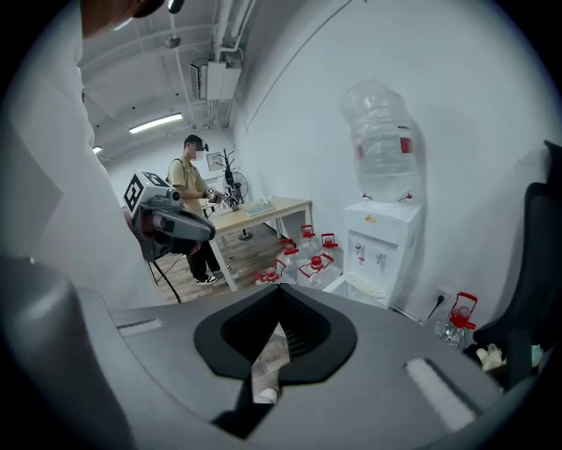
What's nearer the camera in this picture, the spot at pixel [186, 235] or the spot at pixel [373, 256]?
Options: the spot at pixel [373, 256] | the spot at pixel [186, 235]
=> the spot at pixel [186, 235]
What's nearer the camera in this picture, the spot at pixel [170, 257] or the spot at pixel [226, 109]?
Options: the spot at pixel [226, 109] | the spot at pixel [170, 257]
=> the spot at pixel [170, 257]
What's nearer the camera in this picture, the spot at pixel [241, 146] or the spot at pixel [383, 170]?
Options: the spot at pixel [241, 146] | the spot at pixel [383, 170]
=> the spot at pixel [383, 170]
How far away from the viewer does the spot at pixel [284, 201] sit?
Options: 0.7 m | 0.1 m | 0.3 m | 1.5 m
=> 1.5 m
